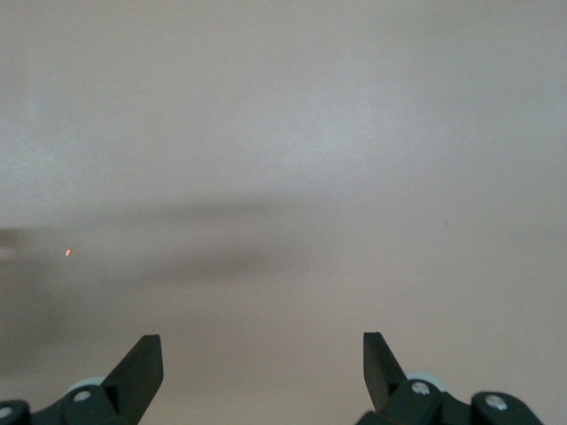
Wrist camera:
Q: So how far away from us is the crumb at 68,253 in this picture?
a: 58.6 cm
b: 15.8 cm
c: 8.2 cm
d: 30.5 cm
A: a
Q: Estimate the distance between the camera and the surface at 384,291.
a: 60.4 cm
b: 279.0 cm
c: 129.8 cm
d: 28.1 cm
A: a
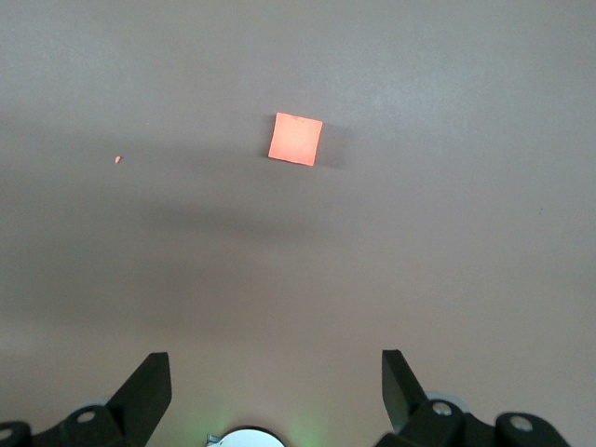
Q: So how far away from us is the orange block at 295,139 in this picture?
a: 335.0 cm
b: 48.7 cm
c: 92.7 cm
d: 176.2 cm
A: b
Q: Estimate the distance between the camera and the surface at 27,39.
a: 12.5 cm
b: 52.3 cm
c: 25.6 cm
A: b
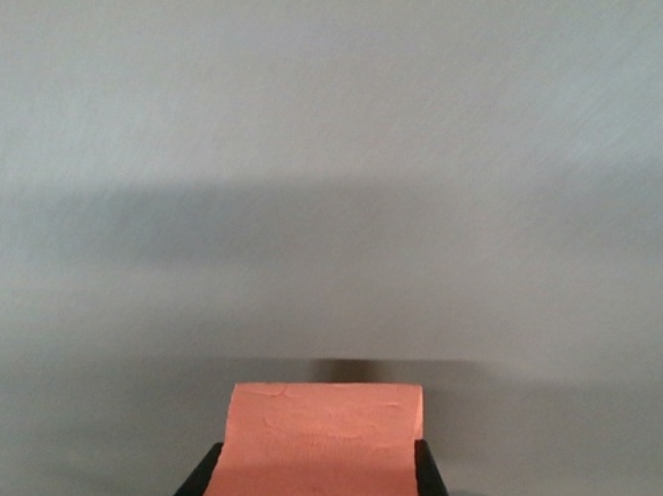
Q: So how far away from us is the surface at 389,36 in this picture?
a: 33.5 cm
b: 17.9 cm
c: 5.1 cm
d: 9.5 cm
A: b
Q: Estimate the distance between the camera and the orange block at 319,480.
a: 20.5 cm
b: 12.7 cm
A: b
